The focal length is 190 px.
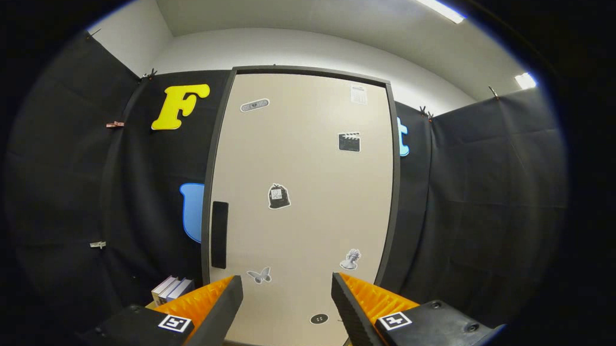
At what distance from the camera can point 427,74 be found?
149.9cm

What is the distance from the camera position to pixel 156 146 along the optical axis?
0.745m

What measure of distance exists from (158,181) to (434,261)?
5.063 ft

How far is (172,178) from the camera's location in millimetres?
754

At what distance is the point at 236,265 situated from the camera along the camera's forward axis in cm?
33.1

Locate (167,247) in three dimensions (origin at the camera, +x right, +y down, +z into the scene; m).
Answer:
(-0.680, 0.398, 0.703)

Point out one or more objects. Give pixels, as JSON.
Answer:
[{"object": "shoe cabinet", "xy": [300, 211]}, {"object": "dark vertical handle", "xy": [219, 235]}]

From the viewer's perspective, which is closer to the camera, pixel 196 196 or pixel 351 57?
pixel 196 196

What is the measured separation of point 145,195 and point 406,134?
1420 millimetres

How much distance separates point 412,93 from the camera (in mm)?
1367

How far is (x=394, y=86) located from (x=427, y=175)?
87.8 centimetres

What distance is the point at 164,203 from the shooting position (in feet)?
2.400

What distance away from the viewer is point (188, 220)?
736 millimetres

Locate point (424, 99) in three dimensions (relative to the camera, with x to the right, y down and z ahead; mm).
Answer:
(1036, -773, 1395)

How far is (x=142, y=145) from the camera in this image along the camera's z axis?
725 mm

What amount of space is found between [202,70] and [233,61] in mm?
220

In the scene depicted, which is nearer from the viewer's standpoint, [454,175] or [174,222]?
[174,222]
